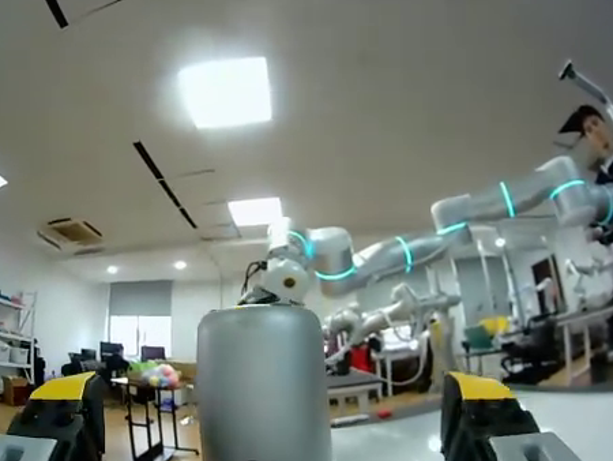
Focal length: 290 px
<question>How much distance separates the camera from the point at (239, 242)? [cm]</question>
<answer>409.5</answer>
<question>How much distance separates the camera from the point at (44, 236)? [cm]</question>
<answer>304.1</answer>
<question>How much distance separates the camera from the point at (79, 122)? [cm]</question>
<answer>169.1</answer>
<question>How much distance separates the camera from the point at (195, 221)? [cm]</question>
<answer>351.2</answer>
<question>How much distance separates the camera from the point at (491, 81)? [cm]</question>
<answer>184.0</answer>
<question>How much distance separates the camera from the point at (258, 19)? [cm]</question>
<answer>139.9</answer>
